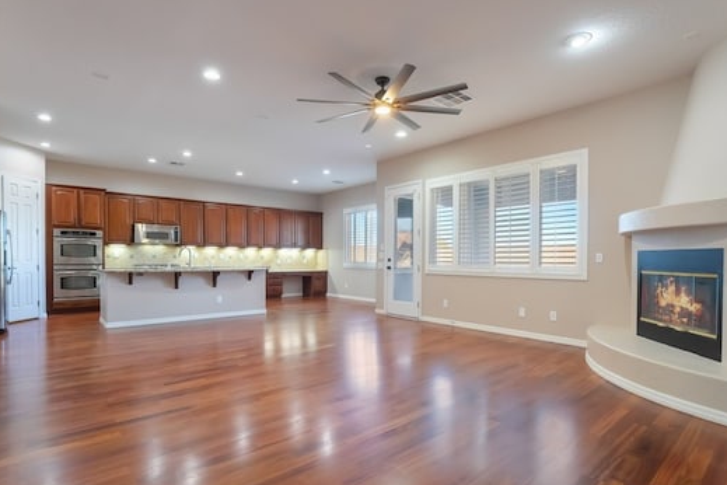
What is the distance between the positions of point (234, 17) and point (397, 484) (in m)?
3.44

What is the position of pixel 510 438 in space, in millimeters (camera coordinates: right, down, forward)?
(913, 1214, 2409)

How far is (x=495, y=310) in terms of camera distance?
228 inches

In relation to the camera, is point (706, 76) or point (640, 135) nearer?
point (706, 76)

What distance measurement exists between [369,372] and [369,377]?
0.18 m

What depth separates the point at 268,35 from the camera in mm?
3472

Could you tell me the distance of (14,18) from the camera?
326 cm

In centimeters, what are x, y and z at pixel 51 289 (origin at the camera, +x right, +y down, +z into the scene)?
(-596, 91, 760)

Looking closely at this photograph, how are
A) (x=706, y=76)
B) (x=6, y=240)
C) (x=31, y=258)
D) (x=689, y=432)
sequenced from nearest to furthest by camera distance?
(x=689, y=432)
(x=706, y=76)
(x=6, y=240)
(x=31, y=258)

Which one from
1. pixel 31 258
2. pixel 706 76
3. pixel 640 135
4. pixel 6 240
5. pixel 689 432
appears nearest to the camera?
pixel 689 432

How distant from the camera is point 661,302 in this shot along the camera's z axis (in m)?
3.71

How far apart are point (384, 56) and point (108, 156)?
6285 mm

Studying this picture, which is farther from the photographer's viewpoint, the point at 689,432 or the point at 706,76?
the point at 706,76

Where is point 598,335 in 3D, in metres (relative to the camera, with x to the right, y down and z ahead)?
(2.40, 0.96, 4.01)

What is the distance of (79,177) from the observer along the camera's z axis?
8.17 m

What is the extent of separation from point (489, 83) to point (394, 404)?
3414 millimetres

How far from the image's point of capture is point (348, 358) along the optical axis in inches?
170

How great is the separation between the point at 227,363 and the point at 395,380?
69.9 inches

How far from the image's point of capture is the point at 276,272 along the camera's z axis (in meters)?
10.6

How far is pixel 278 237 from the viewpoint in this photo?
1081cm

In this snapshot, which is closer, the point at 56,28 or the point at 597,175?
the point at 56,28

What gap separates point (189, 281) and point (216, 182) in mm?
3878

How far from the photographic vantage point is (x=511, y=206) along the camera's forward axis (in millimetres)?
5639
